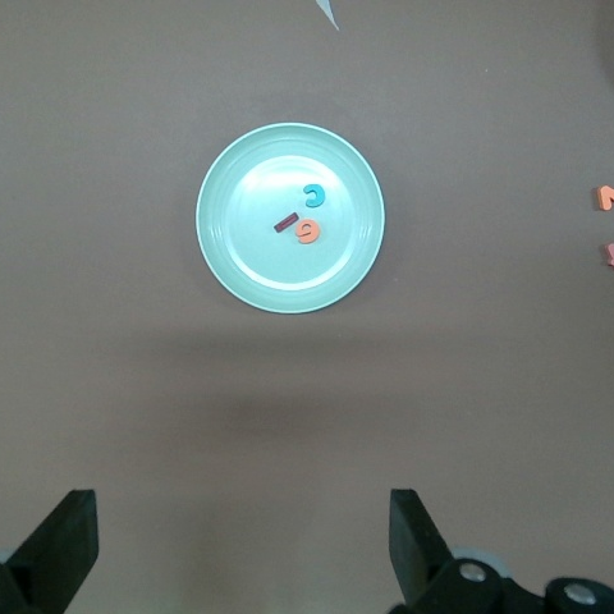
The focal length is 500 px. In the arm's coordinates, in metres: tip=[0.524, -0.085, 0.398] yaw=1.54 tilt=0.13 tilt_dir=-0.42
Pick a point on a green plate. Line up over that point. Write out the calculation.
Green plate: at (279, 274)
Going straight down, the gripper lands at: (284, 296)
Gap right in the picture ≈ -0.005 m
Gap up in the picture ≈ 0.024 m
Picture right, in the arm's axes = (cos(yaw), sin(yaw)) = (cos(1.54), sin(1.54)) = (0.031, 1.000)
Picture up, in the arm's axes = (-sin(yaw), cos(yaw)) = (-1.000, 0.031)
Move = gap right × picture right + gap up × picture up = -0.005 × (0.031, 1.000) + 0.024 × (-1.000, 0.031) = (-0.024, -0.004) m
Target = tip + move = (0.524, -0.085) + (-0.024, -0.004) = (0.500, -0.089) m
Length of the move = √((-0.024)² + (-0.004)²) = 0.024 m
Lined up before moving (within 0.02 m)? 0.024 ≥ 0.02, so no
